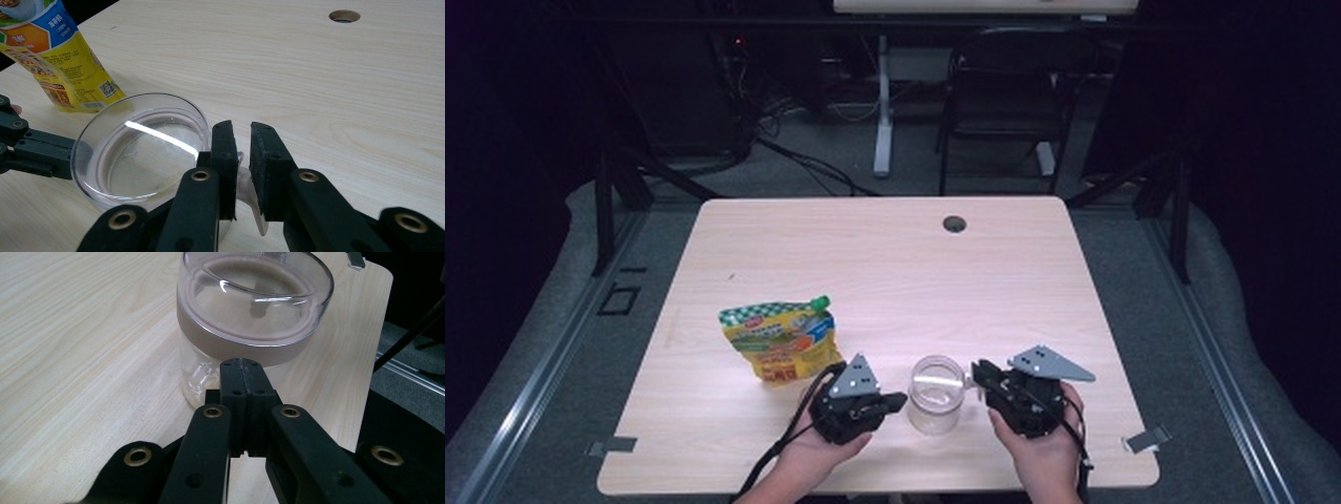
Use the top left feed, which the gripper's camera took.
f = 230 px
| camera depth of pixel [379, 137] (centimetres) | 23.1 |
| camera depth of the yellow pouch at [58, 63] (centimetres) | 24.0 |
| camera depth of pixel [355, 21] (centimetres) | 37.9 |
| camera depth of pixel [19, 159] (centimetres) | 13.4 |
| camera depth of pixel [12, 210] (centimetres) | 23.2 |
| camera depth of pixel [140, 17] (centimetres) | 50.6 |
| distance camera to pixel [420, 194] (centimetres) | 19.0 |
